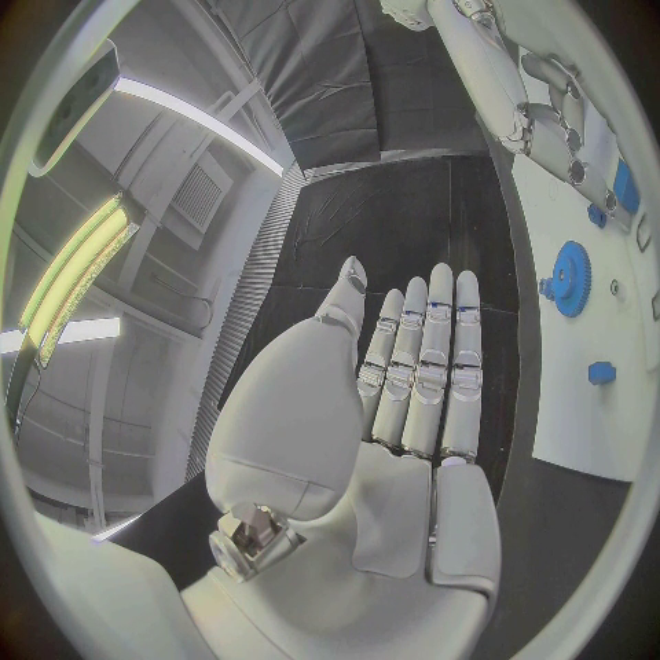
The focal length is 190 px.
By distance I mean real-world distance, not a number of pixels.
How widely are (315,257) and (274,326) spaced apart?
0.391m

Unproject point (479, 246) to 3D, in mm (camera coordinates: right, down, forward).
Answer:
(617, -285, 623)

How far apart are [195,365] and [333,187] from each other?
1833mm

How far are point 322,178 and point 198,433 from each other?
6.250 ft

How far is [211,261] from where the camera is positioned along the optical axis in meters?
1.715

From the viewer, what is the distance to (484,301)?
578mm

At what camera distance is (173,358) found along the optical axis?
1.455 metres

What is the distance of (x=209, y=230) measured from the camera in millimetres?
1716

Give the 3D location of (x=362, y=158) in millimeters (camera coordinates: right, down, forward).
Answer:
(185, -904, 1026)

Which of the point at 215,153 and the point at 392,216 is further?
the point at 215,153

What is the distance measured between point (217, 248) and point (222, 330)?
0.888m

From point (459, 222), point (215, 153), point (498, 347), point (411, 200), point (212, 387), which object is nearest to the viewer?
point (498, 347)

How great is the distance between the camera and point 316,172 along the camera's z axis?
4.164 feet

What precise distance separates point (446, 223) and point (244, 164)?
8.011 feet

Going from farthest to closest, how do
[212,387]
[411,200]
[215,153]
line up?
1. [215,153]
2. [212,387]
3. [411,200]

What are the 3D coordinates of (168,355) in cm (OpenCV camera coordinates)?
(-163.8, 19.8, 141.1)

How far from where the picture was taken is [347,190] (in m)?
1.045

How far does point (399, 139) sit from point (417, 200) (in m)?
0.459

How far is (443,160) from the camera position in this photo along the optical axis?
0.812 m

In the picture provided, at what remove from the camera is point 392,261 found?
31.14 inches

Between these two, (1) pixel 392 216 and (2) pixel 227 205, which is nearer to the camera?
(1) pixel 392 216

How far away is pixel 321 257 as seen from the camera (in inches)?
39.11

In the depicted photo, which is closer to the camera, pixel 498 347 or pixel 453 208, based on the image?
pixel 498 347
